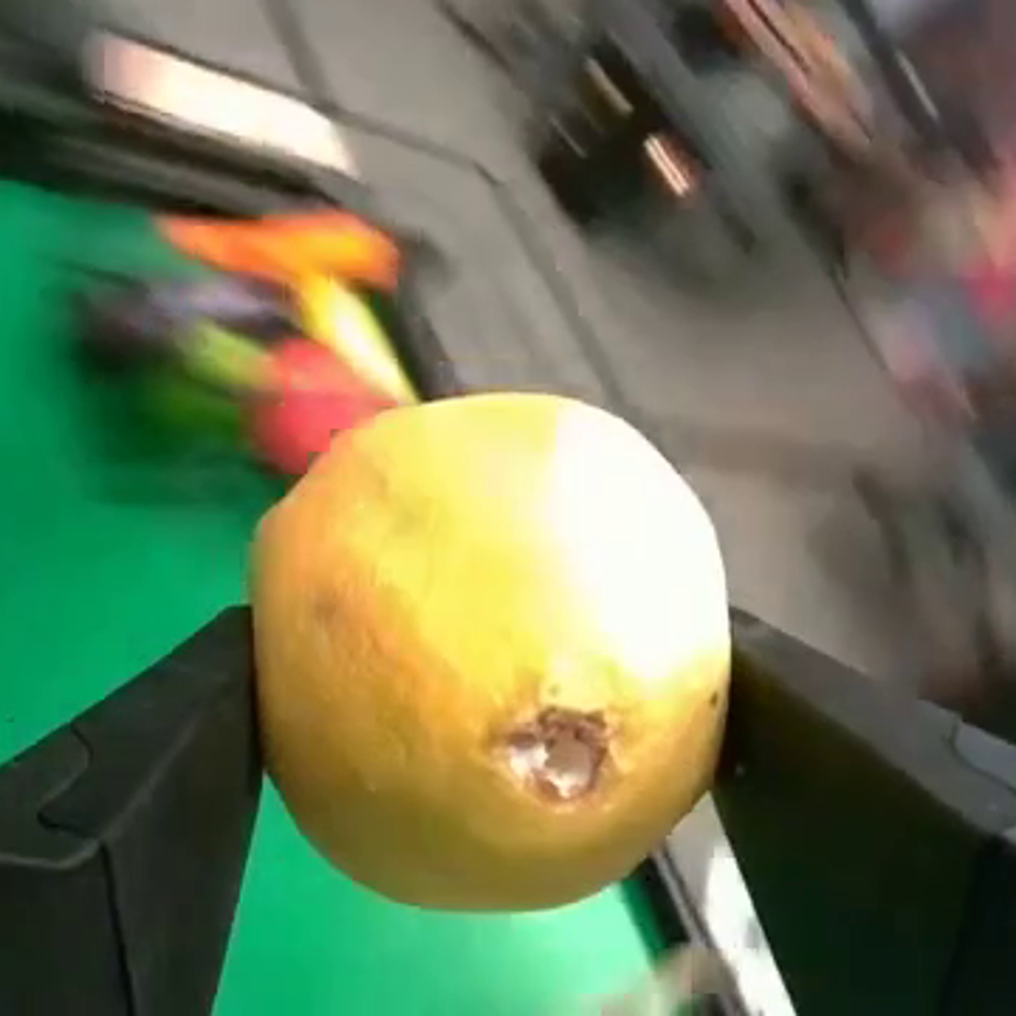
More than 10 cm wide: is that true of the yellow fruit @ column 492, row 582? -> Nope
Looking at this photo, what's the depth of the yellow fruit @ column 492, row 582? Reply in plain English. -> The yellow fruit @ column 492, row 582 sits about 8.3 cm away.
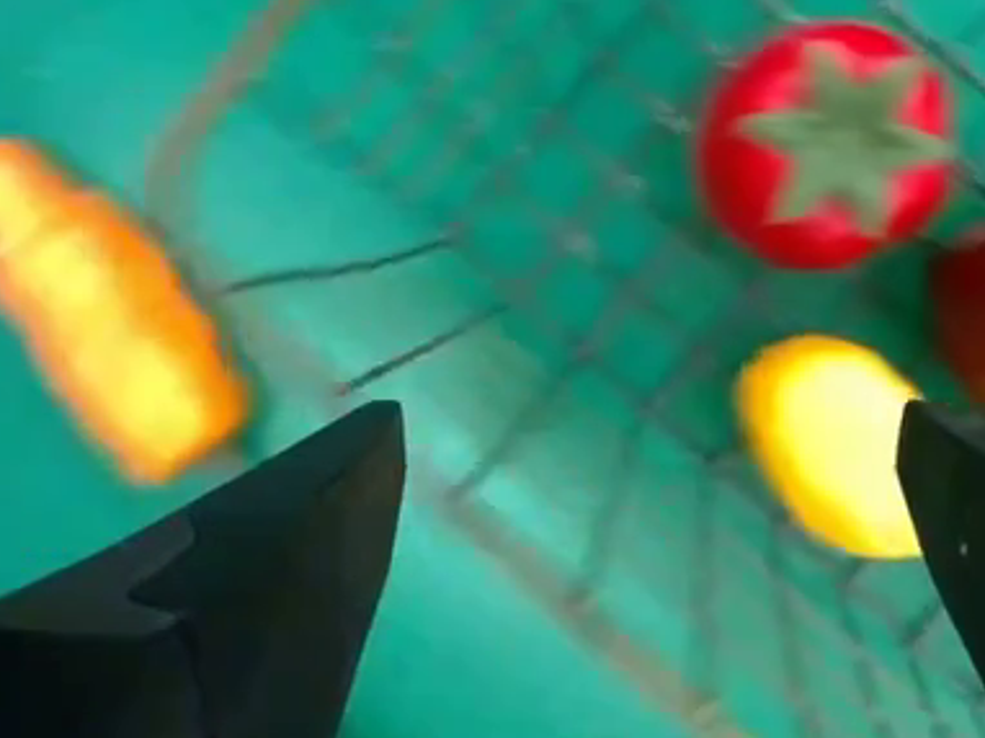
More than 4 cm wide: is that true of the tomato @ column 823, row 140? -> Yep
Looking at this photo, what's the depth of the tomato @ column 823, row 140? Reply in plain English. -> The tomato @ column 823, row 140 sits about 20.9 cm away.
